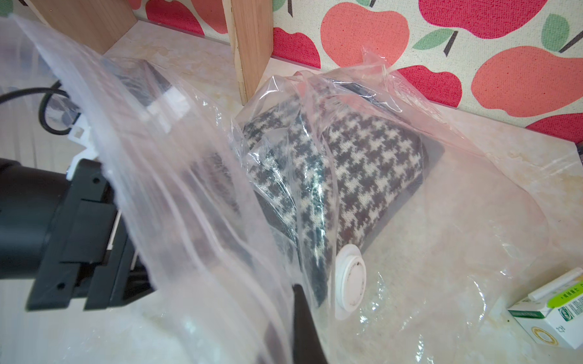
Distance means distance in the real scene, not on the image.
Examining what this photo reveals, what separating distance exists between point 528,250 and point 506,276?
0.068 metres

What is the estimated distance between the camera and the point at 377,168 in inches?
10.96

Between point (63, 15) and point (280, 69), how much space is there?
442mm

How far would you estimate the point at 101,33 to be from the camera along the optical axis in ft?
1.594

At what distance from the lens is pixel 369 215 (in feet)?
0.839

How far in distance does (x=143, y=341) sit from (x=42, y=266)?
0.775ft

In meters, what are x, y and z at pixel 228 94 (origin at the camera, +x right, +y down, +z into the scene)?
(-0.140, -0.182, 0.475)

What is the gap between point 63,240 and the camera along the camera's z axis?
0.350ft

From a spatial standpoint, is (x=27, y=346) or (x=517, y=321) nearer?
(x=27, y=346)

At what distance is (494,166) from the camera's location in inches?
16.92

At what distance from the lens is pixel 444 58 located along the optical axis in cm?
45.6

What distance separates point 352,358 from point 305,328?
274 millimetres

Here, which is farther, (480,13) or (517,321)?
(480,13)

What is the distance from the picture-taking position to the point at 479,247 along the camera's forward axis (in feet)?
1.177

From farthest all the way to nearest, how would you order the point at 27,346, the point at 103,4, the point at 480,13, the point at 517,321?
the point at 103,4, the point at 480,13, the point at 517,321, the point at 27,346

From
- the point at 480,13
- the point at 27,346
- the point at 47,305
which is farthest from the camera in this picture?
the point at 480,13

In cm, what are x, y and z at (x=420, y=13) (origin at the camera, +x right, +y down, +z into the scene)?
(24.6, -30.1, 41.4)

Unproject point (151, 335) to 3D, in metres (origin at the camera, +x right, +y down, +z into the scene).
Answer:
(-0.178, 0.181, 0.277)

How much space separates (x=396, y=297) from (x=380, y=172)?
17.1 centimetres

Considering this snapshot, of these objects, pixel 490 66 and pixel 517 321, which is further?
pixel 490 66

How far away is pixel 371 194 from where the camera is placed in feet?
0.865

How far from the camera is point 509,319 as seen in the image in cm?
31.6

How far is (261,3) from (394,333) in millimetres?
545
